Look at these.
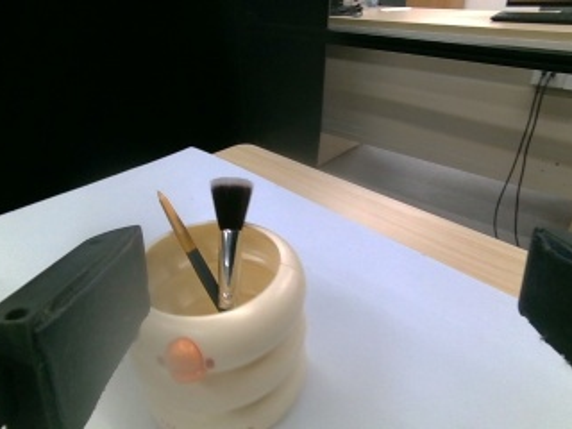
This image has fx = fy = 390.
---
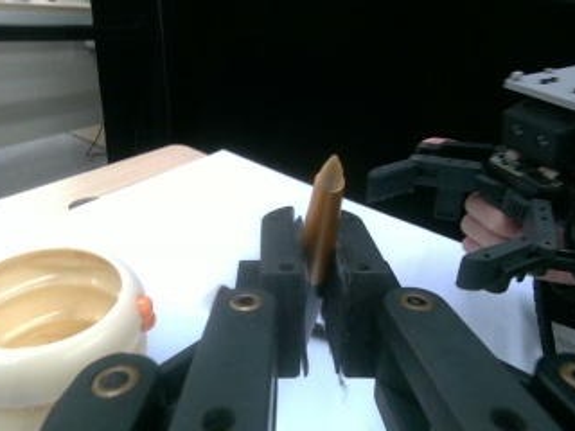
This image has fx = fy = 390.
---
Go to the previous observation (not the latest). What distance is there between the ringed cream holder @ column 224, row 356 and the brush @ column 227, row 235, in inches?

2.9 inches.

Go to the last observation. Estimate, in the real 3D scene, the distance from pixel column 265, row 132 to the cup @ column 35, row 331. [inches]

41.1 inches.

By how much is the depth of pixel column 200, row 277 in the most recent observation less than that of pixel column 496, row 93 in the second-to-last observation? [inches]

34.3 inches.

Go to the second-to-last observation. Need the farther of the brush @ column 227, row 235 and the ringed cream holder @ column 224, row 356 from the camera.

The brush.

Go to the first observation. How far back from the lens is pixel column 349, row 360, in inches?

10.5 inches.

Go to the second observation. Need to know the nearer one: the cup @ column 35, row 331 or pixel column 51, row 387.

Pixel column 51, row 387.

